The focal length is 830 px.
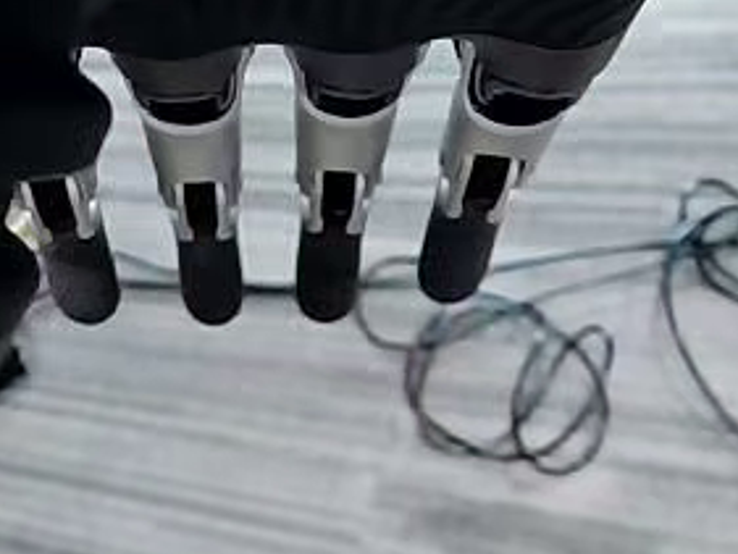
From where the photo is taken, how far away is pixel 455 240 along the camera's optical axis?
0.175m

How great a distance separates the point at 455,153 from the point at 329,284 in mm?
51

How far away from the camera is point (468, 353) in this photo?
29.37 inches

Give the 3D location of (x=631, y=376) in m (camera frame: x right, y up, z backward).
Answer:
(0.214, -0.084, -0.705)

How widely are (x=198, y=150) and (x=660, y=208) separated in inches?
27.77

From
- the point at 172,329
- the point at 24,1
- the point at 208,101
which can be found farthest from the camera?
the point at 172,329

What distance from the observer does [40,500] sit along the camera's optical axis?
0.725 metres

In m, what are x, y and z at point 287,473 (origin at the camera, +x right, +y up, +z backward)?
(-0.069, -0.169, -0.702)

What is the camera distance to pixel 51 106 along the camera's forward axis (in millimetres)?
65

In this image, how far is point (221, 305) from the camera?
19.8 centimetres

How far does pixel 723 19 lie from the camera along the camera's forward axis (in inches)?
36.32

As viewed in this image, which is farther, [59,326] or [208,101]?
[59,326]

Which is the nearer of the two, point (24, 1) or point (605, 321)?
point (24, 1)

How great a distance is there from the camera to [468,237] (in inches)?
6.82

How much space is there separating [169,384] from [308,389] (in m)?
0.139

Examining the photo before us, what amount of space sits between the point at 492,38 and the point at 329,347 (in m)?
0.667

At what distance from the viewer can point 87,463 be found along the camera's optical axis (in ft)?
2.429

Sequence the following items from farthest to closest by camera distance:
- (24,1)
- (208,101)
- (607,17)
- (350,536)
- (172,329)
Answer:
1. (172,329)
2. (350,536)
3. (208,101)
4. (607,17)
5. (24,1)

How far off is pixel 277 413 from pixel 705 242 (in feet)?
1.300

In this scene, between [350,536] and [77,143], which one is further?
[350,536]

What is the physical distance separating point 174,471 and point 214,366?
0.368 ft

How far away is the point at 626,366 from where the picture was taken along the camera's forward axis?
2.337 ft

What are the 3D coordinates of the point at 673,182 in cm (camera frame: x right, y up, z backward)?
(27.0, 7.8, -81.5)
